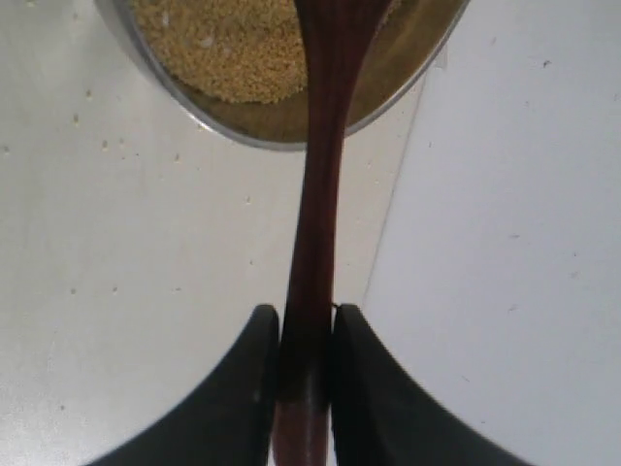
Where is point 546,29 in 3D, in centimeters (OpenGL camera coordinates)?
(11.9, 9.1, -24.0)

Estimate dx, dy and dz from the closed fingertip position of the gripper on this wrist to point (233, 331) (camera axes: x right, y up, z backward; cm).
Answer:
(-4.6, -4.2, -17.9)

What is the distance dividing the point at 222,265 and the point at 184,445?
0.20 m

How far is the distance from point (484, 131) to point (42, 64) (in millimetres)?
227

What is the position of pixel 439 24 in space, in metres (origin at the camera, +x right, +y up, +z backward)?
(0.048, 0.068, -0.175)

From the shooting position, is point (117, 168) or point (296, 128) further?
point (117, 168)

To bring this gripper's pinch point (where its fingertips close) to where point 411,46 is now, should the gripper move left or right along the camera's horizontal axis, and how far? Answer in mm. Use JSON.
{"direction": "right", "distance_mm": 39}

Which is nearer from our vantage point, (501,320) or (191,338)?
(191,338)

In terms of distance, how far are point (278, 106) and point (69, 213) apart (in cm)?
9.2

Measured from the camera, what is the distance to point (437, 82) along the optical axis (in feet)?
0.97

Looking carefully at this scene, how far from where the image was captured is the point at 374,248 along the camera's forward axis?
37.0 cm

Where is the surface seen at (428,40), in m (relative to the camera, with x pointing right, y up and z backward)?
(0.044, 0.063, -0.176)

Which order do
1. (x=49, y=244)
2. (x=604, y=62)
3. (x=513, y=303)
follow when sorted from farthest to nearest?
(x=513, y=303) > (x=604, y=62) > (x=49, y=244)

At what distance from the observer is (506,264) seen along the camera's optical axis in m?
0.29

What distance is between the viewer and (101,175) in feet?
0.61

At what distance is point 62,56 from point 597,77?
0.23 metres

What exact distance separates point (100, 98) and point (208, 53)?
54 mm

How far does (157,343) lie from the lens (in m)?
0.26

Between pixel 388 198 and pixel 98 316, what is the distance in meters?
0.21

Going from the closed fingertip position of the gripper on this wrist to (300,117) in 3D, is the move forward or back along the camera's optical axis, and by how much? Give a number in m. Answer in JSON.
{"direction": "forward", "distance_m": 0.046}

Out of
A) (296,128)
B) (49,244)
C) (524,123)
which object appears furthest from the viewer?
(524,123)

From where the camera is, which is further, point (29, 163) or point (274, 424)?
point (29, 163)

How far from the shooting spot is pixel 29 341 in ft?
0.67

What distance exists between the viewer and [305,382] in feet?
0.33

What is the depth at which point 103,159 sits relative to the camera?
184 mm

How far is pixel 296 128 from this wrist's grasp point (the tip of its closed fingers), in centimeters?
7.2

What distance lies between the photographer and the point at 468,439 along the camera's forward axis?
0.218 ft
